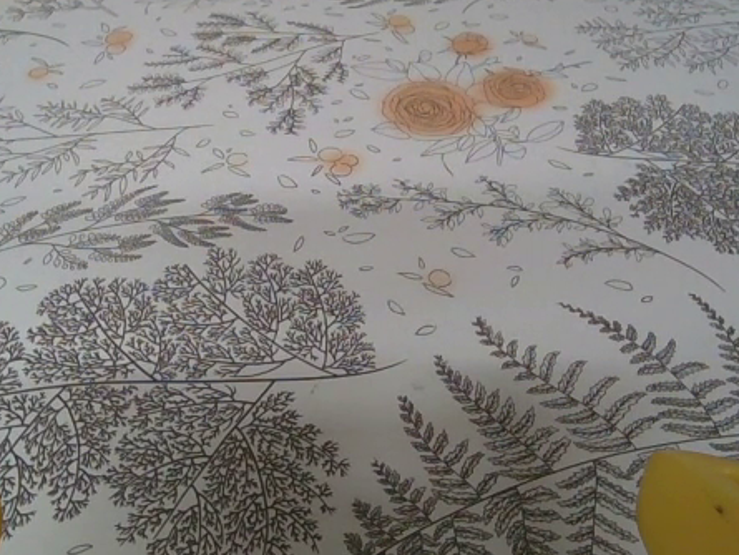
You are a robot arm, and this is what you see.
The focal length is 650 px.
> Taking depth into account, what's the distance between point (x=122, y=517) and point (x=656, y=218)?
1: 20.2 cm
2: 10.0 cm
1
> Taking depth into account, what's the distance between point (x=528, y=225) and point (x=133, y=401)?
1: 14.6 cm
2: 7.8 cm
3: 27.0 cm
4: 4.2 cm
1
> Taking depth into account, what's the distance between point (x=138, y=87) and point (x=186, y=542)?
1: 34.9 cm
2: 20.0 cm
2
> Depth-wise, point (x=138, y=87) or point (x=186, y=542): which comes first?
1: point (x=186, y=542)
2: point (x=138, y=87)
1
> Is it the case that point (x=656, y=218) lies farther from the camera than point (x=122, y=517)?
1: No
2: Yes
2
